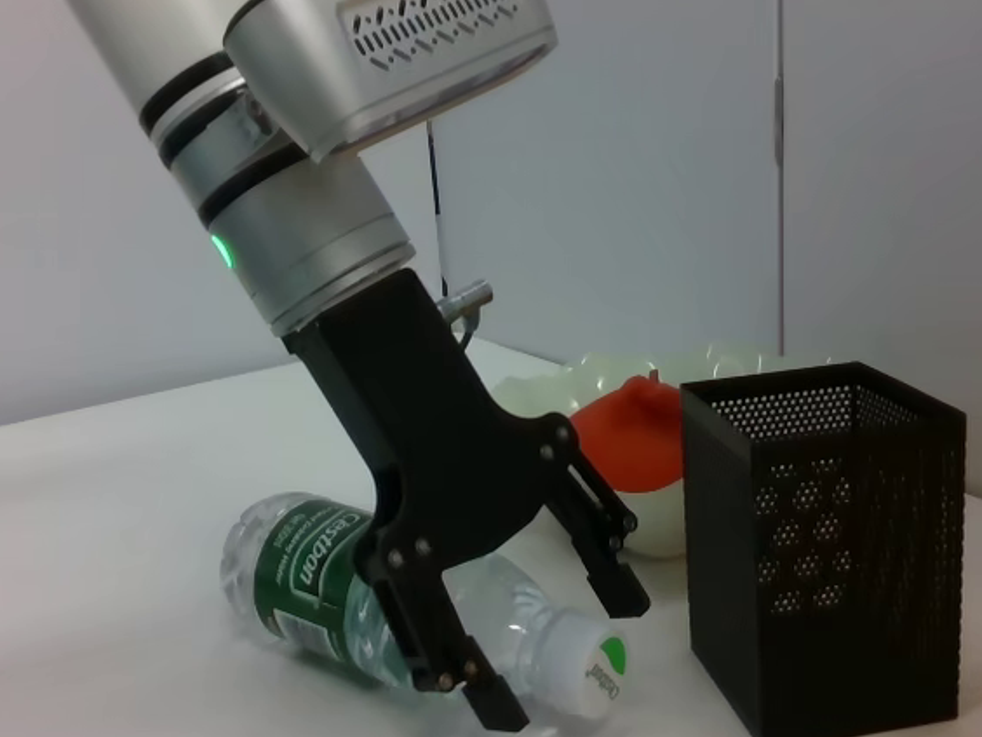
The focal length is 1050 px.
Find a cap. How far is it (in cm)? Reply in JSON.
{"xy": [584, 652], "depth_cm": 34.1}
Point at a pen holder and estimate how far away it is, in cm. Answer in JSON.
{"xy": [824, 483], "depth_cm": 33.4}
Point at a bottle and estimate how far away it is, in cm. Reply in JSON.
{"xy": [293, 588], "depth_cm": 40.4}
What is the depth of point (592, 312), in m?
0.798
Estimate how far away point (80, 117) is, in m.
0.814
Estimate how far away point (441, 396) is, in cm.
30.5
